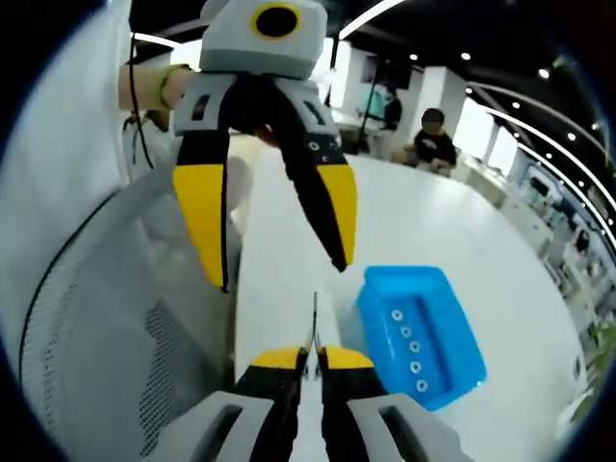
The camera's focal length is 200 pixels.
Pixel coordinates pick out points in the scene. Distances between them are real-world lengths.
| the spot at 163,384 to the spot at 443,365 straight line | 30.8 cm |
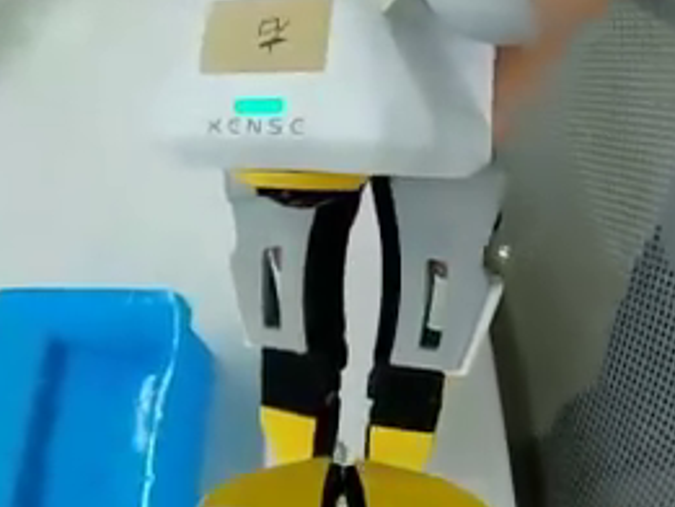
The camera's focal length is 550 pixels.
| the spot at 89,316 to the spot at 293,84 straight line | 21.4 cm |
